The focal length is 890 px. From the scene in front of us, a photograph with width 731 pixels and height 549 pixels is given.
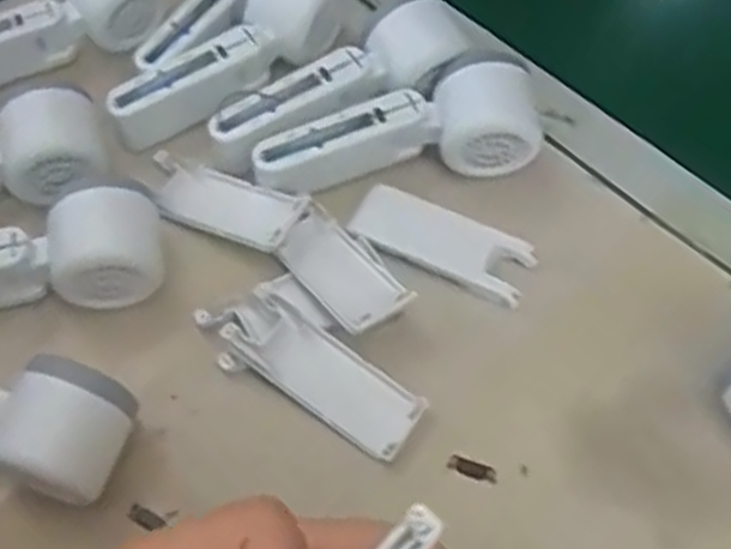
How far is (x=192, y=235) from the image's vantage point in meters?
0.496

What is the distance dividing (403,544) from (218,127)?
32.1 centimetres

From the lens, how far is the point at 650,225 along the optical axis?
531mm

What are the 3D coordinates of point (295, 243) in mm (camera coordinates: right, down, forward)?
(-39, -17, 497)

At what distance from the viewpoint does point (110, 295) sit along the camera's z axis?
1.512ft

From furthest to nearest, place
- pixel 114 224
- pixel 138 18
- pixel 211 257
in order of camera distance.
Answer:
pixel 138 18 → pixel 211 257 → pixel 114 224

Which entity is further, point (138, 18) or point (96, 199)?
point (138, 18)

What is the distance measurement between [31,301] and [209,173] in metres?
0.126

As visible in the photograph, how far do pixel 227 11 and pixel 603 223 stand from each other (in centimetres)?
26.3

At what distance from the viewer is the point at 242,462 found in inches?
17.73

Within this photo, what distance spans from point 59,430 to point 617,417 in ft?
0.905

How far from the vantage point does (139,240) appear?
0.453m

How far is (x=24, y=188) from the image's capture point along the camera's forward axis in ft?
1.598

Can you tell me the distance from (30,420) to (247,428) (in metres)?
0.109

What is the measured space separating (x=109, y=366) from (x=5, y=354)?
60 mm

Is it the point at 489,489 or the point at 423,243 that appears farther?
the point at 423,243

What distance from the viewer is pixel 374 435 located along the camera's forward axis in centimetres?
44.6

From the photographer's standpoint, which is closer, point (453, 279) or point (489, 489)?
point (489, 489)

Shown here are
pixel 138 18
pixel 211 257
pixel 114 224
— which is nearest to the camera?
pixel 114 224

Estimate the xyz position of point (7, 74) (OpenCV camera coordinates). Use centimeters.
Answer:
(-22.6, -12.6, 54.2)

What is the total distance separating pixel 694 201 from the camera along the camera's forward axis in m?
0.539

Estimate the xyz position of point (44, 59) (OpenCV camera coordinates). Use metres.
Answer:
(-0.206, -0.138, 0.553)

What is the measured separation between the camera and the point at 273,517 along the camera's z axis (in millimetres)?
241
